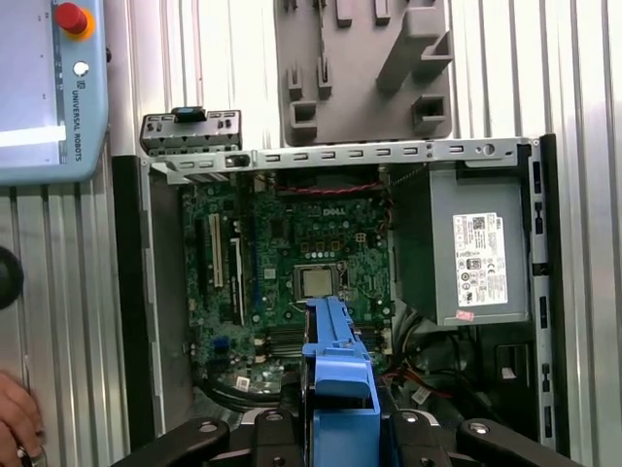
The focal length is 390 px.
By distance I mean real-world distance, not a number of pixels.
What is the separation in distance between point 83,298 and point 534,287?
0.496 m

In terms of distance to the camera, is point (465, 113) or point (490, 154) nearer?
point (490, 154)

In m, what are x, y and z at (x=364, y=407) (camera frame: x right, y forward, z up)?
(0.017, 0.124, -0.055)

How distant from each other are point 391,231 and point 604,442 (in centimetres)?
39.1

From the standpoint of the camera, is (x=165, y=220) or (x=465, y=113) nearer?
(x=165, y=220)

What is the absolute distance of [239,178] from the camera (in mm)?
401

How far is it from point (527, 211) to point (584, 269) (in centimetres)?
24.9

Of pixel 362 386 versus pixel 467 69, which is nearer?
pixel 362 386

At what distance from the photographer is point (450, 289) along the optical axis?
1.060ft

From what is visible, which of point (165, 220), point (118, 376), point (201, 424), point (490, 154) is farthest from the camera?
point (118, 376)

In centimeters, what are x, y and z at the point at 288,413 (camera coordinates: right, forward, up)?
(-0.7, 11.4, -5.2)

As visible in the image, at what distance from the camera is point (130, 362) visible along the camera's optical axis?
30.4 centimetres

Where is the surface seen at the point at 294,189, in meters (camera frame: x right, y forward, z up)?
(-0.013, 0.319, 0.041)

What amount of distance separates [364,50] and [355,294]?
0.298 m

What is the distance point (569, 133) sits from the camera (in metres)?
0.485

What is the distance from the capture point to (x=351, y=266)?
462 millimetres

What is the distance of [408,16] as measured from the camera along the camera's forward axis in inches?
13.17

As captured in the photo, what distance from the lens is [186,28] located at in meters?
0.474

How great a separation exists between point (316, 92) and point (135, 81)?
0.740 feet

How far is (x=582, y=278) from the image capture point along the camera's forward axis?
48.8 cm

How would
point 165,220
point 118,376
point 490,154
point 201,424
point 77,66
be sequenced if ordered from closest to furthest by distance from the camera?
point 201,424 → point 490,154 → point 165,220 → point 77,66 → point 118,376

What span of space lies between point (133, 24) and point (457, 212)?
0.448 metres

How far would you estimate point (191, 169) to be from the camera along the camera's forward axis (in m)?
0.304
